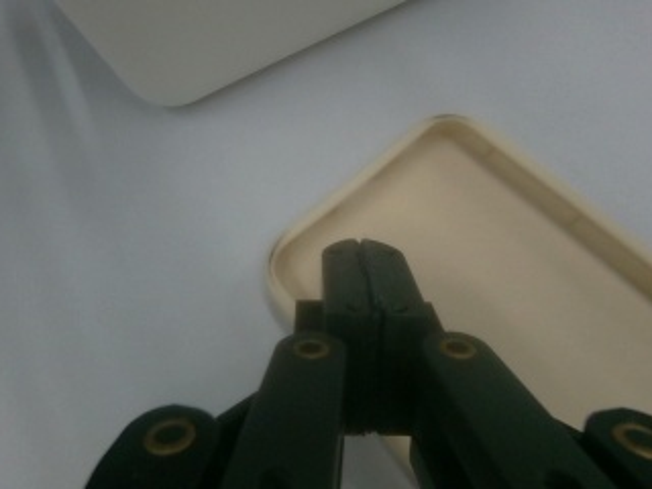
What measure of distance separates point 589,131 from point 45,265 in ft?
0.585

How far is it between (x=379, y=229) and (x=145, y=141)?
8.8 cm

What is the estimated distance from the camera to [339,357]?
2.61 inches

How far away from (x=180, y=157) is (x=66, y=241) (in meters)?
0.047

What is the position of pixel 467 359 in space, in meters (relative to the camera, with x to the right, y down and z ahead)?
(0.022, 0.018, 0.068)

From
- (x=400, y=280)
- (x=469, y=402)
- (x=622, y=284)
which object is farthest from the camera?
(x=622, y=284)

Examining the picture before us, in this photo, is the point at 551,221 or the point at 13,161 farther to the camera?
the point at 13,161

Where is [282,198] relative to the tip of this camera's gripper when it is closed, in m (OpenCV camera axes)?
(-0.021, -0.021, 0.029)

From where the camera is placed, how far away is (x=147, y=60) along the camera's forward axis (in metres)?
0.133

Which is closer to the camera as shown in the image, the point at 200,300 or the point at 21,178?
the point at 200,300

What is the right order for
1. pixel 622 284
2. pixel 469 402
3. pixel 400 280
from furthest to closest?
pixel 622 284 → pixel 400 280 → pixel 469 402

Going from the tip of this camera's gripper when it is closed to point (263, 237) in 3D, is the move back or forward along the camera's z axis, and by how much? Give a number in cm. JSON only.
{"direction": "forward", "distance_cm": 2.5}

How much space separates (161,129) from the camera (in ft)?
0.511

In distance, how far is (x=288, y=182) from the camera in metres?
0.143

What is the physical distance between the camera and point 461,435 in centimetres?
5.6

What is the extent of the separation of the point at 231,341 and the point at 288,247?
0.032 meters

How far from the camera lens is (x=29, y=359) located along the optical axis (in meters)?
0.132

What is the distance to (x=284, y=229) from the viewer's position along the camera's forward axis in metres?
0.138

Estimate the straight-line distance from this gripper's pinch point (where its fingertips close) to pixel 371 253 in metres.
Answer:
0.017

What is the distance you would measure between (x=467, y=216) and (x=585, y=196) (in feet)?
0.114

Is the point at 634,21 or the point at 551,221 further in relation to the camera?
the point at 634,21

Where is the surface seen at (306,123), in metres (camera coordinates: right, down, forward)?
(-0.007, -0.041, 0.150)

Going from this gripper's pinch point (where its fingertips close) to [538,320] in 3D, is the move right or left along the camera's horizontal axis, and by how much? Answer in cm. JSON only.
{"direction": "right", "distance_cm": 5.1}

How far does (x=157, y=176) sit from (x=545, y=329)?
0.420 feet

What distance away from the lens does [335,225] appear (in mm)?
136

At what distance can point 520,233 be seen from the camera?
0.129 metres

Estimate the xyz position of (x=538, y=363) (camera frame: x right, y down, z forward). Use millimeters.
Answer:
(56, 31, 117)
